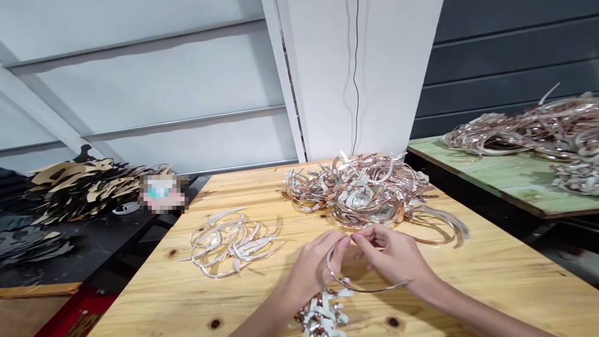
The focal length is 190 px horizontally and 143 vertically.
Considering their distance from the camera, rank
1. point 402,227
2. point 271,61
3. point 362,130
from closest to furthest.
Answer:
point 402,227 → point 271,61 → point 362,130

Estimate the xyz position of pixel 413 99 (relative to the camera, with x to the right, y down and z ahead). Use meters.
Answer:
(0.407, -0.328, 0.718)

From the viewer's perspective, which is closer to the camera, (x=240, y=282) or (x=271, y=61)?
(x=240, y=282)

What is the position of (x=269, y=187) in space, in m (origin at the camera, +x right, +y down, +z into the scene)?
(-0.109, 0.091, 0.668)

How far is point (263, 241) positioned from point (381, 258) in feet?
0.85

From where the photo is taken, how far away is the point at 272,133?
821 mm

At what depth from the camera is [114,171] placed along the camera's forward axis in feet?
2.35

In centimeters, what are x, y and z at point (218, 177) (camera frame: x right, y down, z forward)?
(-35.6, 5.6, 80.0)

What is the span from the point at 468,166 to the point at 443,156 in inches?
4.12

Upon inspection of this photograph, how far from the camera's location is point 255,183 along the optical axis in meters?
0.71

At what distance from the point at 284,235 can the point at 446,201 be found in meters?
0.43

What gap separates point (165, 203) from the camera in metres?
0.62

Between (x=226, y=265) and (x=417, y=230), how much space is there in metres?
0.42

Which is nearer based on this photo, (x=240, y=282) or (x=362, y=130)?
(x=240, y=282)

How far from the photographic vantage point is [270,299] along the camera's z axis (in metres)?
0.24

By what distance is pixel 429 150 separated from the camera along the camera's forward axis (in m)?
0.76

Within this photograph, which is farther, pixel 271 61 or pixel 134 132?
pixel 134 132

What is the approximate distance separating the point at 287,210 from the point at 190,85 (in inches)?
28.24

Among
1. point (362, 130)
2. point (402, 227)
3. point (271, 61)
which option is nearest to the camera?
point (402, 227)

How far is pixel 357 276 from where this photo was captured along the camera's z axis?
33.2 centimetres

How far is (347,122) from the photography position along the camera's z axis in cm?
76.4

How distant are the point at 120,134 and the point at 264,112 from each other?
64.6cm

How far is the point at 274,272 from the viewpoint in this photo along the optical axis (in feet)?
1.08
